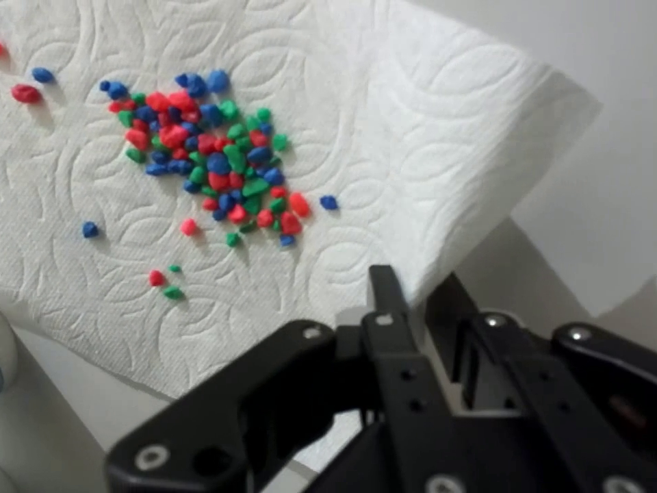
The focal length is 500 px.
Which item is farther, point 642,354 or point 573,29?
point 573,29

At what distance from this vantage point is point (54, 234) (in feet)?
0.695

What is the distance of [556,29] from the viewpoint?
0.160 m

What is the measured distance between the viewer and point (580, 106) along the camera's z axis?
0.132 metres

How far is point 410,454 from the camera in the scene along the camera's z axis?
0.244ft

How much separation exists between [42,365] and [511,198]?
0.711 ft

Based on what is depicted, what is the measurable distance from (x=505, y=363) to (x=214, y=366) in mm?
145

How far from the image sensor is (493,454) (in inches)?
3.39

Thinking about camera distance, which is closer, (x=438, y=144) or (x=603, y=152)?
(x=438, y=144)

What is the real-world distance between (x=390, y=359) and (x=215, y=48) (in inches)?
5.17

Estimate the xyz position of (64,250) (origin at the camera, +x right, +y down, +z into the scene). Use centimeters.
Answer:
(-11.3, 0.2, 21.3)

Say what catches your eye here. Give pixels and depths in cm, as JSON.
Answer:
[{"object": "towel", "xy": [11, 199], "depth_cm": 21.1}]

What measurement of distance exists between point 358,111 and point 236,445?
0.377ft

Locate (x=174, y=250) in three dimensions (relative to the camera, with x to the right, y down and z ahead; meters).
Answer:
(-0.063, 0.002, 0.204)

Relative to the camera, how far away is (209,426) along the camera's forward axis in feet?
0.291

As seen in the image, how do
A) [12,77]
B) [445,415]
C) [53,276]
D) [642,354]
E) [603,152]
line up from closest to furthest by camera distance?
[445,415] < [642,354] < [603,152] < [12,77] < [53,276]

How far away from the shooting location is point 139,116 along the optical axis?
0.610ft

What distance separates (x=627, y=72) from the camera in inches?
6.31
